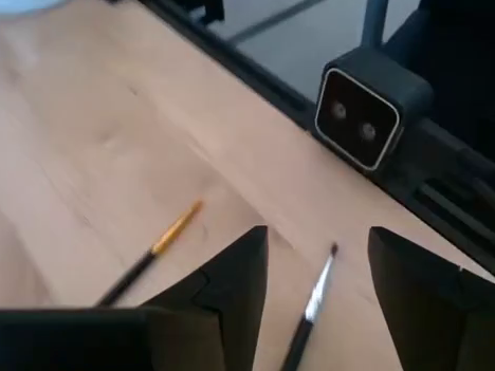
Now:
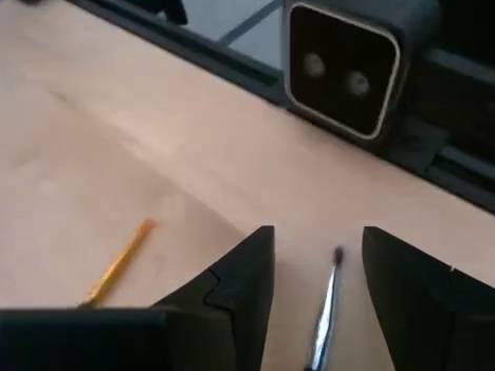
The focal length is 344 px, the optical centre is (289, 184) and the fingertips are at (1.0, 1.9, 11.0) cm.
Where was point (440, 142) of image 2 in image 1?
[420, 181]
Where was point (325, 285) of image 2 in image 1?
[321, 268]
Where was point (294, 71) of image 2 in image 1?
[323, 111]
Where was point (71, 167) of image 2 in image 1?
[141, 149]
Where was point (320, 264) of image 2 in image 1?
[319, 252]
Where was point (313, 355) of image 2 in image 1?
[307, 307]
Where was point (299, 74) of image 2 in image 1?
[327, 114]
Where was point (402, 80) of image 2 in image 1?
[398, 136]
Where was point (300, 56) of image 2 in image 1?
[330, 102]
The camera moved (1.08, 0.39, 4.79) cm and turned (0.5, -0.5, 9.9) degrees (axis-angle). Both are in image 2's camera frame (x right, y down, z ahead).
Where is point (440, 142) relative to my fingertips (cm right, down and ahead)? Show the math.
Match in image 1: (420, 181)
Lens distortion: small
Corrected for the turn = (420, 181) rotated by (-0.5, 0.5, -9.9) degrees = (421, 161)
Shift in x = 421 - 440 = -19 px
Pixels from centre = 421 - 289 = 132 px
Depth = (focal length × move right - pixels from centre × move ahead) / shift = (344 × 1.08 - 132 × 4.79) / (-19) = (371.52 - 632.28) / (-19) = -260.76 / (-19) = 13.7 cm
Right of the camera = (x - centre x) × depth / focal length = (440 - 289) × 13.7 / 344 = 6.0 cm
Down from the camera = (y - centre y) × depth / focal length = (142 - 184) × 13.7 / 344 = -1.7 cm
Offset = (right, down, depth) - fingertips = (6.0, -1.7, 13.7) - (1.0, 1.9, 11.0) = (5.0, -3.6, 2.7) cm
Between the fingers? no
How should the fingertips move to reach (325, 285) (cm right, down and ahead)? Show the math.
Match in image 1: (321, 268)
Lens distortion: small
Corrected for the turn = (321, 268) rotated by (-0.5, 0.5, -9.9) degrees = (338, 264)
Shift in y = 264 - 285 = -21 px
Pixels from centre = 264 - 184 = 80 px
Depth = (focal length × move down - pixels from centre × move ahead) / shift = (344 × 0.39 - 80 × 4.79) / (-21) = (134.16 - 383.2) / (-21) = -249.04 / (-21) = 11.9 cm
Right of the camera = (x - centre x) × depth / focal length = (325 - 289) × 11.9 / 344 = 1.2 cm
Down from the camera = (y - centre y) × depth / focal length = (285 - 184) × 11.9 / 344 = 3.5 cm
Offset = (right, down, depth) - fingertips = (1.2, 3.5, 11.9) - (1.0, 1.9, 11.0) = (0.2, 1.6, 0.9) cm
Between the fingers? no
